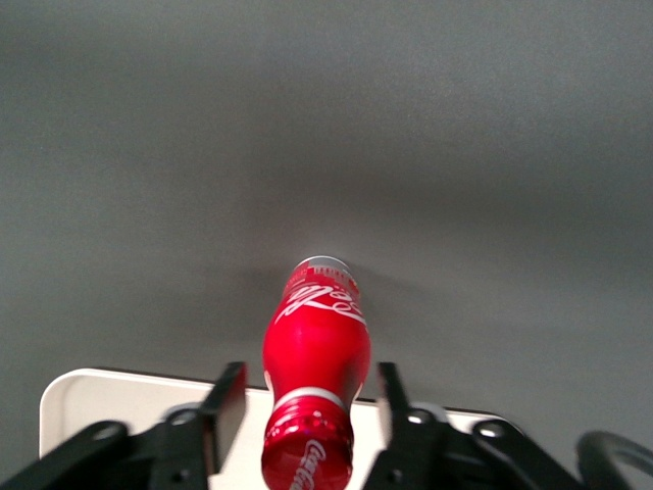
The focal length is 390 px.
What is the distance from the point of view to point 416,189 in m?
0.272

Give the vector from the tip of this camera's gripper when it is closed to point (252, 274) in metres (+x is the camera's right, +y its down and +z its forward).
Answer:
(-0.046, -0.033, 0.125)

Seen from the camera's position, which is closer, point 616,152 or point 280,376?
point 280,376

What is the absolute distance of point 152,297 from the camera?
0.281 meters

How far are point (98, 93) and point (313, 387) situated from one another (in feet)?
0.798

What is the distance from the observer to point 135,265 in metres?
0.277

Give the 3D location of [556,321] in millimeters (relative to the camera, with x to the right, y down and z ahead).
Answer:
(168, 56, 291)

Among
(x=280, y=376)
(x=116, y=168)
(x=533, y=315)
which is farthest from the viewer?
(x=533, y=315)

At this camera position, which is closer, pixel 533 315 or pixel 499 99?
pixel 499 99

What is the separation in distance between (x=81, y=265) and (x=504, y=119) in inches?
12.24

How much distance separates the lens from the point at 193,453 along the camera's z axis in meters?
0.096

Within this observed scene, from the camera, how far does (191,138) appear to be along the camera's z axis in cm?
26.2

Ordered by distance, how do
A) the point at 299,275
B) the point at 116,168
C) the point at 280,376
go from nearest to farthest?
the point at 280,376 < the point at 299,275 < the point at 116,168

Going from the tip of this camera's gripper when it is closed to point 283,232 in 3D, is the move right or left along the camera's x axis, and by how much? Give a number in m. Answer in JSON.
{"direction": "left", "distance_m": 0.024}

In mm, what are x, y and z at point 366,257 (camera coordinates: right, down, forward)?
(25, 9, 280)

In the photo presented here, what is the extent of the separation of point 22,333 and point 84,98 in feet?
0.574

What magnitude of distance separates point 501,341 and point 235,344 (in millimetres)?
198

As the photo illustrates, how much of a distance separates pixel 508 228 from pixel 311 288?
163 millimetres

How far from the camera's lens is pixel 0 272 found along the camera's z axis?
0.276 m

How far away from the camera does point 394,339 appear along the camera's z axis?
291 mm

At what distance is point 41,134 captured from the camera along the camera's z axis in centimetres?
26.0

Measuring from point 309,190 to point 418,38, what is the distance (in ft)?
0.398

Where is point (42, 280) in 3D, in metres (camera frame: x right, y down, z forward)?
(-0.206, 0.025, 0.278)

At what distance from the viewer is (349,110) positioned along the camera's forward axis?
10.27 inches

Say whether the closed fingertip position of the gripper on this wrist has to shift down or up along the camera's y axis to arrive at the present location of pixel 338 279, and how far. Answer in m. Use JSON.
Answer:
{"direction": "up", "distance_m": 0.034}

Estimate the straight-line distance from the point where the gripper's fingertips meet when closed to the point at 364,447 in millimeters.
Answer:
188

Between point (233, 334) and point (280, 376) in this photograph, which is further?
point (233, 334)
